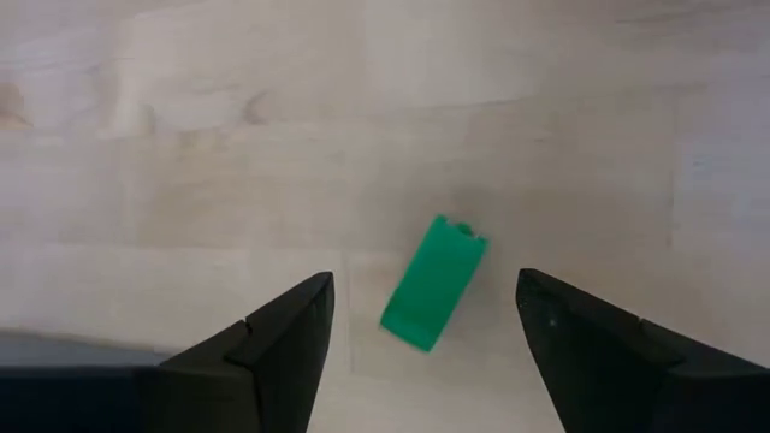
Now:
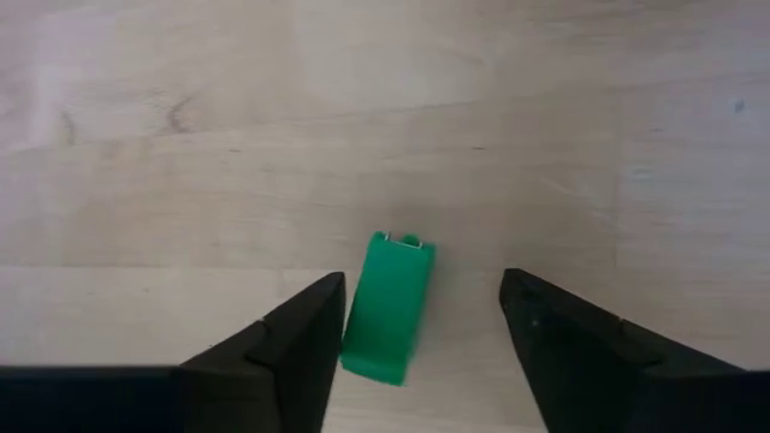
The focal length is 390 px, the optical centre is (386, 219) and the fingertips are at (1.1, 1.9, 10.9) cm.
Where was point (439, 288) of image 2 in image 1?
[490, 271]
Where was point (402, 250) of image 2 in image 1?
[455, 238]
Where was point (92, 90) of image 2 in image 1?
[174, 86]
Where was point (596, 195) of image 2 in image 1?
[652, 186]
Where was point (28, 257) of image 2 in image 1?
[104, 237]
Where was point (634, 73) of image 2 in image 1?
[698, 73]
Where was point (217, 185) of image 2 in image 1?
[286, 173]
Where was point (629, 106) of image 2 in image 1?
[691, 104]
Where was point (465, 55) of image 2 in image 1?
[529, 55]
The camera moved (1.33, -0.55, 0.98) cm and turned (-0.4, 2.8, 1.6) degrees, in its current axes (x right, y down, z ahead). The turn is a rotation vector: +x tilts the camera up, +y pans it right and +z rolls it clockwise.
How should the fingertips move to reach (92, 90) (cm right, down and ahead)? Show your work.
Match in image 1: (174, 86)
Lens distortion: small
Corrected for the turn = (174, 86) rotated by (0.4, -2.8, -1.6) degrees = (144, 86)
Shift in x = 144 - 92 = 52 px
Pixels from centre = 144 - 386 = -242 px
Depth = (focal length · move right - pixels from centre · move ahead) / shift = (390 · 1.33 - (-242) · 0.98) / 52 = (518.7 - (-237.16)) / 52 = 755.86 / 52 = 14.5 cm
Right of the camera ≈ -11.1 cm
Down from the camera ≈ -4.9 cm
From the fingertips = (right, down, depth) - fingertips = (-11.1, -4.9, 14.5) - (1.1, 1.9, 10.9) = (-12.2, -6.8, 3.6) cm
Would the fingertips close on that exact spot? no
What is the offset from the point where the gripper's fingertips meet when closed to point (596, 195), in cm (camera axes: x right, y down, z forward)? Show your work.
Match in image 1: (652, 186)
Lens distortion: small
Corrected for the turn = (652, 186) rotated by (0.4, -2.8, -1.6) degrees = (624, 177)
Shift in x = 624 - 596 = 28 px
Pixels from centre = 624 - 386 = 238 px
Depth = (focal length · move right - pixels from centre · move ahead) / shift = (390 · 1.33 - 238 · 0.98) / 28 = (518.7 - 233.24) / 28 = 285.46 / 28 = 10.2 cm
Right of the camera = (x - centre x) · depth / focal length = (596 - 386) · 10.2 / 390 = 5.5 cm
Down from the camera = (y - centre y) · depth / focal length = (195 - 219) · 10.2 / 390 = -0.6 cm
From the fingertips = (right, down, depth) - fingertips = (5.5, -0.6, 10.2) - (1.1, 1.9, 10.9) = (4.4, -2.5, -0.7) cm
Would the fingertips close on that exact spot? no
